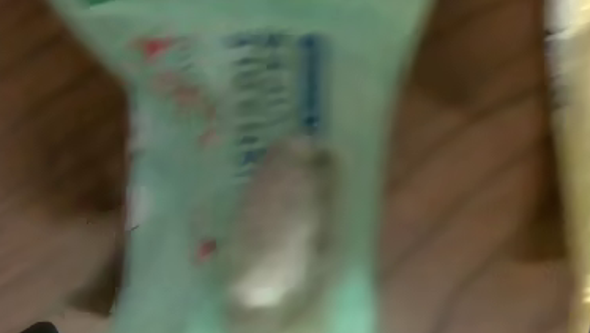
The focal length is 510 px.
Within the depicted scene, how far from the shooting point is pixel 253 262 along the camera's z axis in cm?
11.1

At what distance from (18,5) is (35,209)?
48mm

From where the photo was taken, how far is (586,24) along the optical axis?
126 mm

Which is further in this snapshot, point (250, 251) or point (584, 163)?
point (584, 163)

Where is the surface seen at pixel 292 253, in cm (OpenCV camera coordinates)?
(0.0, 1.9, 11.1)

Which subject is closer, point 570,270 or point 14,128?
point 14,128

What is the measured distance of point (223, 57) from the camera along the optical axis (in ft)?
0.35

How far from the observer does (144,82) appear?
0.11 metres

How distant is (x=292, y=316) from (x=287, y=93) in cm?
4.9

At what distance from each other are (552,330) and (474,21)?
0.09 meters

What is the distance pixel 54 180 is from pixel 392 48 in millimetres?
87

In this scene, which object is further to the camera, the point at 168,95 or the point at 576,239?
the point at 576,239

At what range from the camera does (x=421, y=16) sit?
0.12 meters

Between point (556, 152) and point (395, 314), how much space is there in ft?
0.21

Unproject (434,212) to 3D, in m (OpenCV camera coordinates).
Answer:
(0.038, 0.012, 0.137)

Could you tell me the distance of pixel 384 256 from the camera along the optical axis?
0.14m

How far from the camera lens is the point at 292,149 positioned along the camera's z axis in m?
0.11

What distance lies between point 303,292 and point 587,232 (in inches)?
3.14

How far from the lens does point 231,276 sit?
112mm

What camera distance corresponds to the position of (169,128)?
0.11 m

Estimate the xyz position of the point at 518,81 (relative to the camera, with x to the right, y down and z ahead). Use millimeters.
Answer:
(59, -23, 133)
